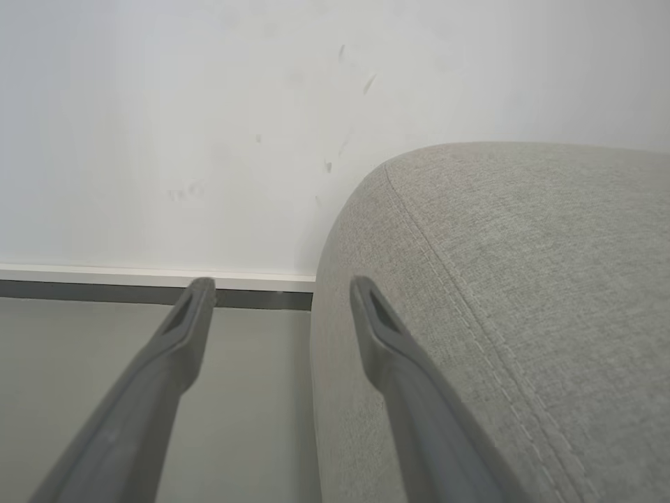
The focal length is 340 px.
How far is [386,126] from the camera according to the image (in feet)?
1.36

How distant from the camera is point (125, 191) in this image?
0.42 metres

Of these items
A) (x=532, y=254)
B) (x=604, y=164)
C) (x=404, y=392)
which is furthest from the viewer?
(x=604, y=164)

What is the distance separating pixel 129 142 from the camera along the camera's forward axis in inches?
15.31

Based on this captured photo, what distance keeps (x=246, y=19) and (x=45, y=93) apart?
241mm

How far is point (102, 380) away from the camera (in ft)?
1.31

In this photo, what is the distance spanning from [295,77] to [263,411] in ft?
1.29

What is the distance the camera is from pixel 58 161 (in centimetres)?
38.9

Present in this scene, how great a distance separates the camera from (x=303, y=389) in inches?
17.12

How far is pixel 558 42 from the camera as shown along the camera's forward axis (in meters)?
0.39

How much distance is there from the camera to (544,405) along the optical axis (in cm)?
10.8

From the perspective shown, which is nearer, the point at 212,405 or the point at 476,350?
the point at 476,350

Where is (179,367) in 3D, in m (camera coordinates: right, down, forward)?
(-0.038, 0.028, 0.077)

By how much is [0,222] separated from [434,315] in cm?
58.6

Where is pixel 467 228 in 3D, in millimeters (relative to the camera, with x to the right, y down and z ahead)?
(66, -11, 180)

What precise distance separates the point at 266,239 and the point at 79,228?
0.26 m

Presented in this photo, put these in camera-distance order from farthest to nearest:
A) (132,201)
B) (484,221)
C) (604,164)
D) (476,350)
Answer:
(132,201), (604,164), (484,221), (476,350)

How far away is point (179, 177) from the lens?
41.7cm

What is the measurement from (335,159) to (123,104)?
25.2 centimetres

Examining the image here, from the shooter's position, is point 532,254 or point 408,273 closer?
point 532,254

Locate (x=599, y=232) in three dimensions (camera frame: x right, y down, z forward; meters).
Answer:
(0.116, -0.008, 0.161)

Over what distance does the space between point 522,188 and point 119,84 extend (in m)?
0.40

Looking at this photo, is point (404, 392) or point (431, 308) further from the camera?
point (431, 308)
